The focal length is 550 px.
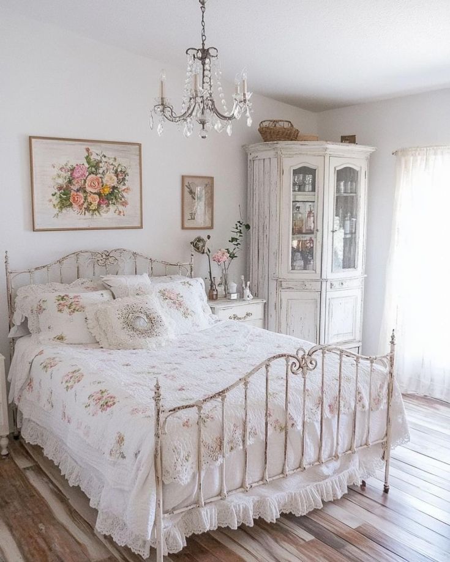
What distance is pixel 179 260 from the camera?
4.79m

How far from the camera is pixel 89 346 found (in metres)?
3.54

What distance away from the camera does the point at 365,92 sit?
472cm

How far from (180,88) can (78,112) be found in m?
0.97

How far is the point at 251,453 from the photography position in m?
2.55

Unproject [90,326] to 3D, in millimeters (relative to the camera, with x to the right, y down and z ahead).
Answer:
(-879, 297, 3596)

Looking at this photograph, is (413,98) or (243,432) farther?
(413,98)

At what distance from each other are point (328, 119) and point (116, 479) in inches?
167

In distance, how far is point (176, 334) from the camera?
3.83 m

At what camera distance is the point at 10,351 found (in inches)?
156

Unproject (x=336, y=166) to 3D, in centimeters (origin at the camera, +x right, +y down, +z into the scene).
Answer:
(98, -101, 483)

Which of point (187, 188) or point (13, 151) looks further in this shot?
point (187, 188)

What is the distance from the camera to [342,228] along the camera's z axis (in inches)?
195

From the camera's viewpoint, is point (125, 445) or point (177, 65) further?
point (177, 65)

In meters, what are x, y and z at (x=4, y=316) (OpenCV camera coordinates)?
(-1.58, 0.25, 3.93)

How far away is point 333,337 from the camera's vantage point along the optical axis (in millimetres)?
4992

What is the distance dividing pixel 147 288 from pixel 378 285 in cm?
235

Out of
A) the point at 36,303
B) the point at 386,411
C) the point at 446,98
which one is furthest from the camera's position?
the point at 446,98

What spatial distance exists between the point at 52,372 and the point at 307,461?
150 cm

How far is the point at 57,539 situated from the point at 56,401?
70 cm

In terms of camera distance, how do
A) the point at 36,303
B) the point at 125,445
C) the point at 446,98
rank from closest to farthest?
1. the point at 125,445
2. the point at 36,303
3. the point at 446,98

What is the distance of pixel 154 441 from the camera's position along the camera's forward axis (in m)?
2.22

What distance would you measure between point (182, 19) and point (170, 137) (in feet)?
3.83
